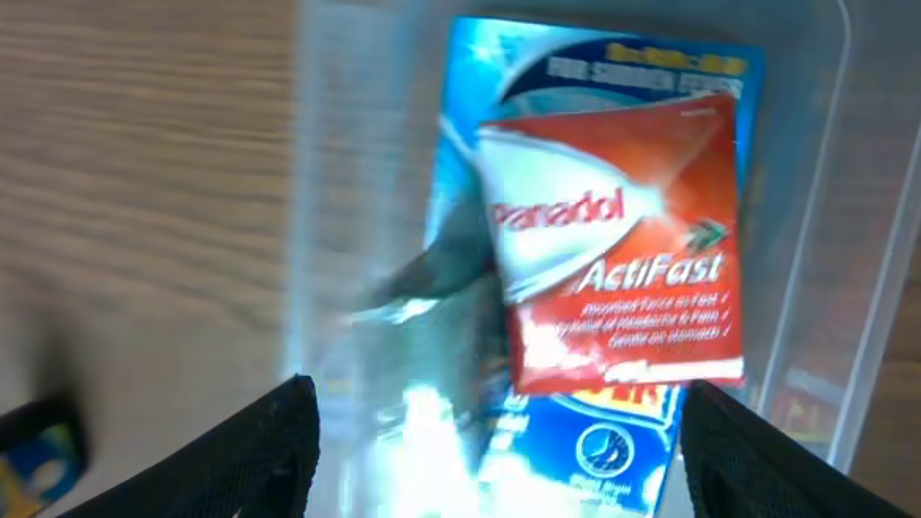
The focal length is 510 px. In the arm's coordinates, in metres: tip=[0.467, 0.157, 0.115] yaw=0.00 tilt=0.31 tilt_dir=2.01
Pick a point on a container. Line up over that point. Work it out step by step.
Container: pixel (857, 15)
Going straight down, the gripper lands at: (527, 319)
Error right in the image ≈ 0.112 m
Error up in the image ≈ 0.099 m
Image right, in the arm's axes = (cos(yaw), sin(yaw)) = (cos(0.00), sin(0.00)) = (1.000, 0.000)
Image up, in the arm's axes = (-sin(yaw), cos(yaw)) = (0.000, 1.000)
Move = error right · image right + error up · image up = 0.112 · (1.000, 0.000) + 0.099 · (0.000, 1.000) = (0.112, 0.099) m
New position = tip + move = (0.467, 0.157) + (0.112, 0.099) = (0.579, 0.256) m
Length of the move = √(0.112² + 0.099²) = 0.149 m
Lined up to begin with (within 0.02 m)? 0.149 ≥ 0.02, so no
